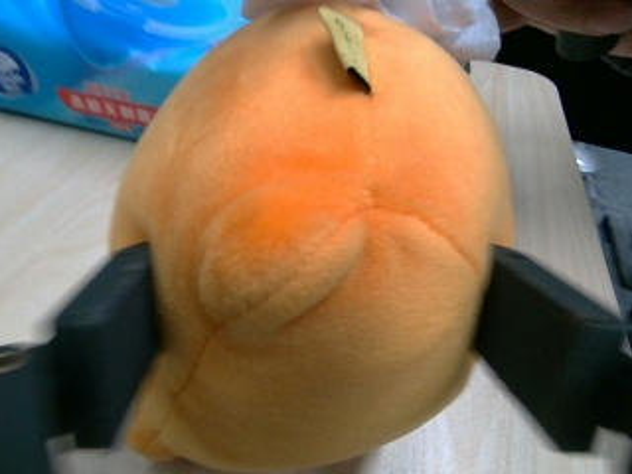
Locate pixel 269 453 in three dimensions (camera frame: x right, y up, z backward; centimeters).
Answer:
(-0.9, -4.2, -8.2)

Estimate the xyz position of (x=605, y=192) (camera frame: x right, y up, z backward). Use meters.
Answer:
(0.921, 0.142, -1.454)

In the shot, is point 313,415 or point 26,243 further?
point 26,243

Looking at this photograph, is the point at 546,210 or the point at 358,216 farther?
the point at 546,210

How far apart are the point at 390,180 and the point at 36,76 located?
0.23m

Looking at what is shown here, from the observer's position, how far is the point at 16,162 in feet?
0.71

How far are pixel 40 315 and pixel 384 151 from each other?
0.15m

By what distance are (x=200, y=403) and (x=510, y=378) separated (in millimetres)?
59

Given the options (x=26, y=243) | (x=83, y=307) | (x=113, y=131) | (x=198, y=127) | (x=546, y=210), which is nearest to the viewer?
(x=83, y=307)

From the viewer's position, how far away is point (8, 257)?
17.7 cm

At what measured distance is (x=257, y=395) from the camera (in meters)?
0.08

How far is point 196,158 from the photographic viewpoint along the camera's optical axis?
0.08 m

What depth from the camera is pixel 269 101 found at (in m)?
0.08

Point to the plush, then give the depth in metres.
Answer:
(313, 245), 0.067 metres

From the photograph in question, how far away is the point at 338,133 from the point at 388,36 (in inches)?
1.05

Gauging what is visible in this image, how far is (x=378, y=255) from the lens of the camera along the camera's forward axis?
2.86 inches

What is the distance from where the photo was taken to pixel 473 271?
8.2cm

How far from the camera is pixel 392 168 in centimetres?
7.6
